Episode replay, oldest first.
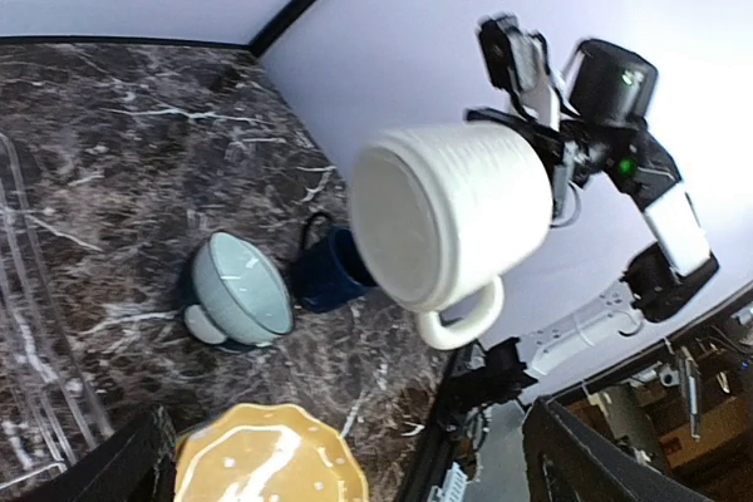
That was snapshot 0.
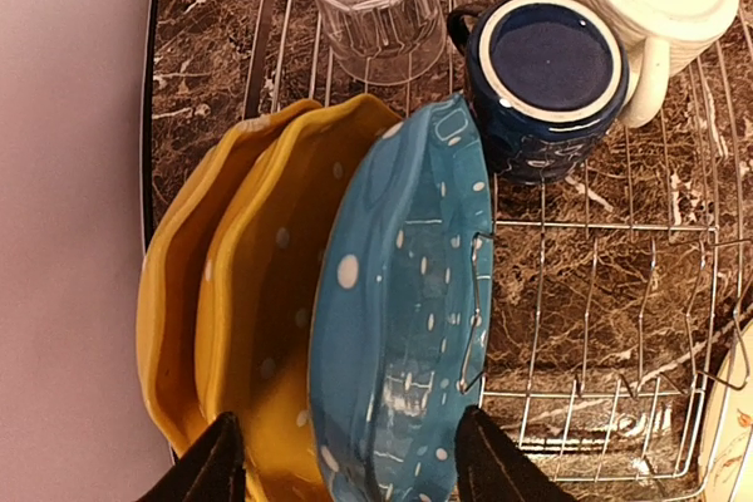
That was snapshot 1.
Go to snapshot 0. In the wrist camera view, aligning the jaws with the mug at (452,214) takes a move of 5 centimetres right and 0 centimetres up.
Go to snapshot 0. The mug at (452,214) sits 20 centimetres from the camera.
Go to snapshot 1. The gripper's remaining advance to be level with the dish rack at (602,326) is 13 centimetres.
